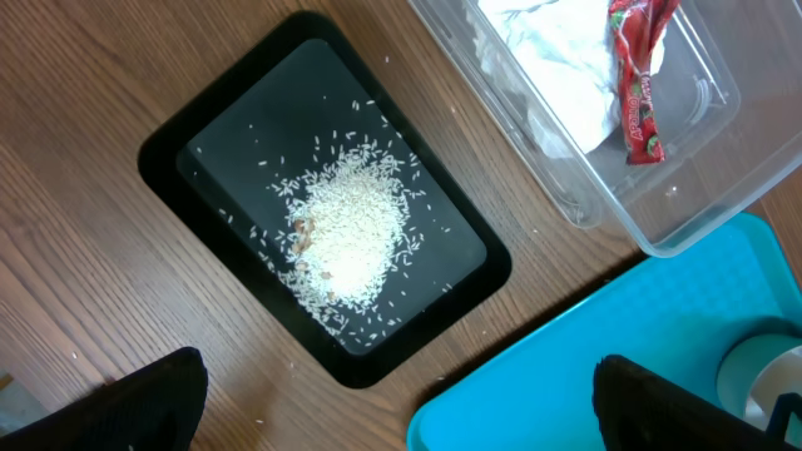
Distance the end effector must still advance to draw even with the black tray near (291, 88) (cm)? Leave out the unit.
28.5
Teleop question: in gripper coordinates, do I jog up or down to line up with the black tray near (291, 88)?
up
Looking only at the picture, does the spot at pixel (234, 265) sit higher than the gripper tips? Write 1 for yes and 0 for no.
1
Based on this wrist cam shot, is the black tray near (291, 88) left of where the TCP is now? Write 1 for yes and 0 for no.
1
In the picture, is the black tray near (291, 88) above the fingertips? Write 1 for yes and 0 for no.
1
